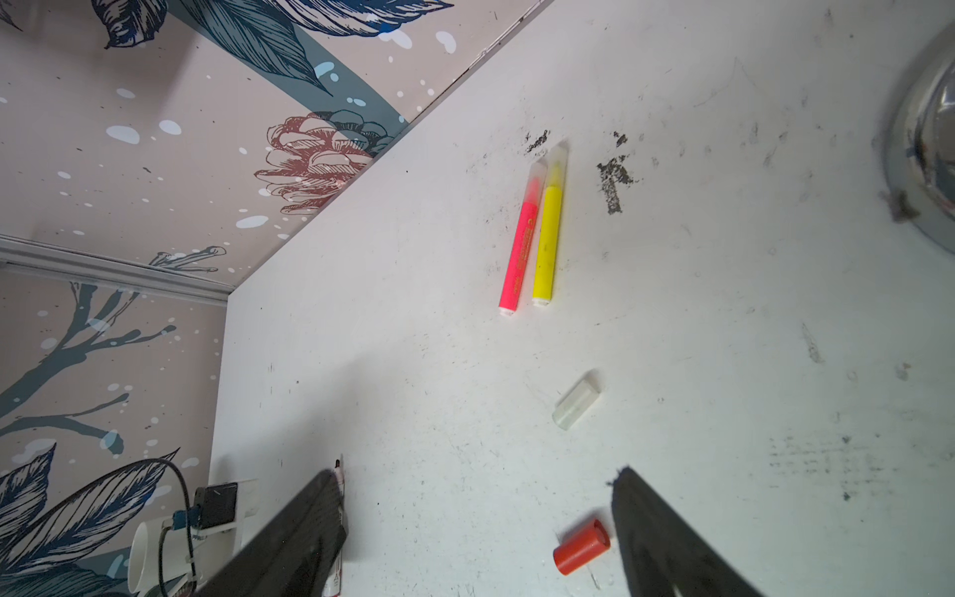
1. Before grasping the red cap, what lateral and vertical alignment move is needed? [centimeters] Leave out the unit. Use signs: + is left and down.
(-7.5, 15.0)
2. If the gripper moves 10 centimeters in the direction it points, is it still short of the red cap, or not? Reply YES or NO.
NO
